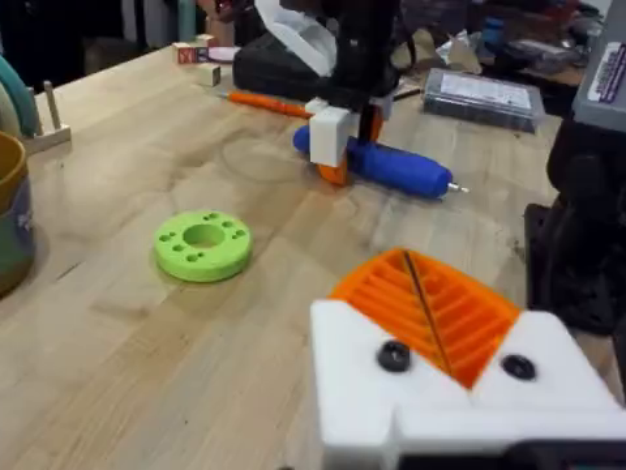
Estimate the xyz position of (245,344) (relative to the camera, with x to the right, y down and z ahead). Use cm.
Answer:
(-5.1, 8.3, 35.8)

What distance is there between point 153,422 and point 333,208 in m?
0.30

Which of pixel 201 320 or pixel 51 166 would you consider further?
pixel 51 166

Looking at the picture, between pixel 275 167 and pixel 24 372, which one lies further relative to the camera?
pixel 275 167

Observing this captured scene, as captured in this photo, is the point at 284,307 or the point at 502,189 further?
the point at 502,189

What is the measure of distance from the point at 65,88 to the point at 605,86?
2.325ft

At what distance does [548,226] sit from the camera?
0.48 m

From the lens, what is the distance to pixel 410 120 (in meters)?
0.78

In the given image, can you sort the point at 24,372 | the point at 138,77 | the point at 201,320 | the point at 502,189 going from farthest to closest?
the point at 138,77 → the point at 502,189 → the point at 201,320 → the point at 24,372

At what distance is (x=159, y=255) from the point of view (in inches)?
15.84

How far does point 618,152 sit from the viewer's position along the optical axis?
0.38 metres

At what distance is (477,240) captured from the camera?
20.33 inches

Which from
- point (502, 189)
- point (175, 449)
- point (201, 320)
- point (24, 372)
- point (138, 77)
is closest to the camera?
point (175, 449)

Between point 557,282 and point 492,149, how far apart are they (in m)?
0.33

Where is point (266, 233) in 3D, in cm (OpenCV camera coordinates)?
(-4.7, -0.2, 47.8)

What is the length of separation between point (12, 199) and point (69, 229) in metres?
0.12

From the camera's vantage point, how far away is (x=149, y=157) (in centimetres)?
57.6

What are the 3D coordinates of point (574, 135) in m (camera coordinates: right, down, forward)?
(0.210, -0.080, 0.393)

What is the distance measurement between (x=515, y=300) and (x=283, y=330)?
0.722 feet

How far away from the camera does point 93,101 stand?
2.291ft

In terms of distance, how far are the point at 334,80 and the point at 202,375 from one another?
0.35m

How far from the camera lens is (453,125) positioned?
0.78 meters

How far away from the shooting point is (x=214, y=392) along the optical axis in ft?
1.05
